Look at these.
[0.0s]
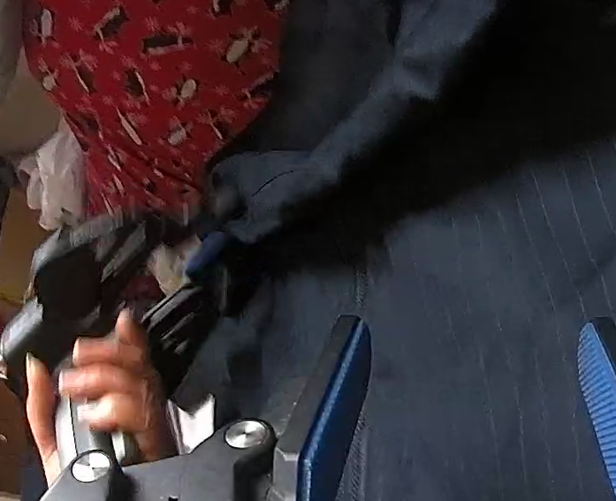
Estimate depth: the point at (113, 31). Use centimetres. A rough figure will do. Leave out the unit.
44
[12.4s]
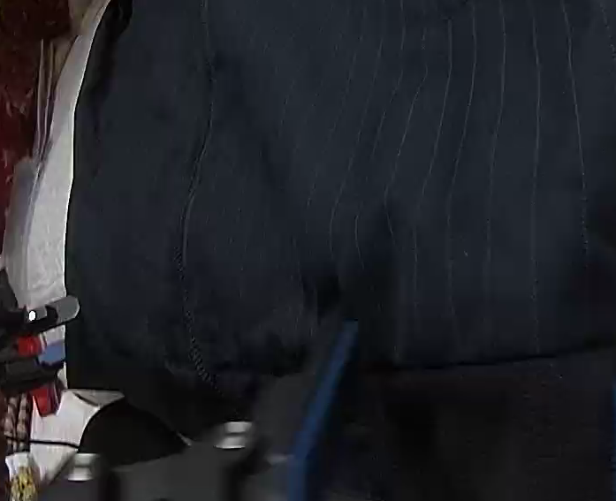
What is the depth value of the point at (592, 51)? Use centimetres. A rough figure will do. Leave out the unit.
10
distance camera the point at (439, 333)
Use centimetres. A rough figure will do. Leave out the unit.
11
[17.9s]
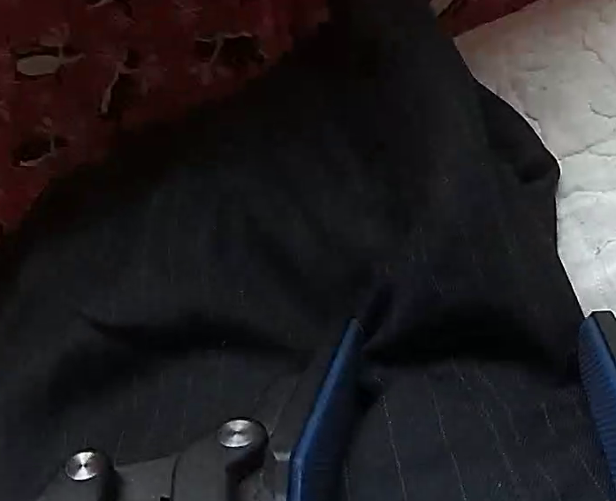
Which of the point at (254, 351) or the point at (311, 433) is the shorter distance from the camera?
point at (311, 433)
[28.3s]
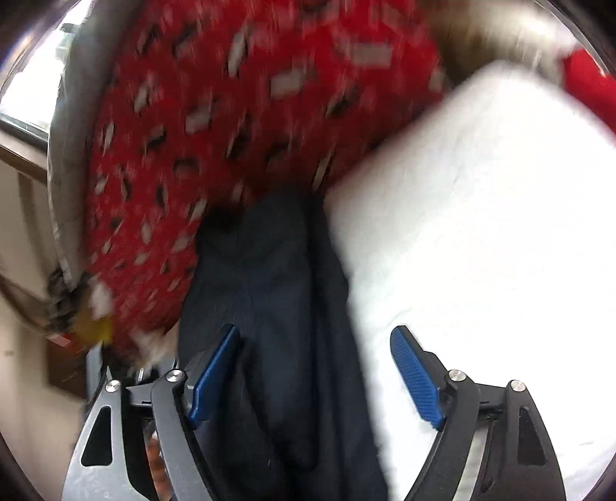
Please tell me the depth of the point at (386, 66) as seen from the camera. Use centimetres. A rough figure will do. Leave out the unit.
17
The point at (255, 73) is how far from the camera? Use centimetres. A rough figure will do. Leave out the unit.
17
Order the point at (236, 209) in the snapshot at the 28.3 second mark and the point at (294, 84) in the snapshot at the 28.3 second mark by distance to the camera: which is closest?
point at (294, 84) in the snapshot at the 28.3 second mark
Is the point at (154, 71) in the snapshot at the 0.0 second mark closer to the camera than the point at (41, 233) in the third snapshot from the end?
yes
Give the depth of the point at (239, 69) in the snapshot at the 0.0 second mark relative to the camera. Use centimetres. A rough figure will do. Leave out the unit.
49
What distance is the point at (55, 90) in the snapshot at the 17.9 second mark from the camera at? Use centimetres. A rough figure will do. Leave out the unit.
35
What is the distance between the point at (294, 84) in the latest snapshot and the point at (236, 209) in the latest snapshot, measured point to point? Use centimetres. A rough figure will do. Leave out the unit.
18
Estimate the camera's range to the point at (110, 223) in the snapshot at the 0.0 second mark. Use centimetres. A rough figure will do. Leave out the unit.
33
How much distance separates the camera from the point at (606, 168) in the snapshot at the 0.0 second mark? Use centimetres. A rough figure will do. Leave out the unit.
13
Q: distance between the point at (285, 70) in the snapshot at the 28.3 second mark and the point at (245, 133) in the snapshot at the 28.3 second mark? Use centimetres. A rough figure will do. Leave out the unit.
8
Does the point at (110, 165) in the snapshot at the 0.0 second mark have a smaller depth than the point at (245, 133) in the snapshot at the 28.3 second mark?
no
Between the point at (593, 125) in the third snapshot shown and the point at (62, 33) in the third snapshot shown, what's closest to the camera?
point at (593, 125) in the third snapshot shown
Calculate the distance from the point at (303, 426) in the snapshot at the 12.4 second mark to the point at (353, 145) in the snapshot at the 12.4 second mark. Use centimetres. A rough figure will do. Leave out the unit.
9
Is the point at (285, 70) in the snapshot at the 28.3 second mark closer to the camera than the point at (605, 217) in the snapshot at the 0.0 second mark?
no
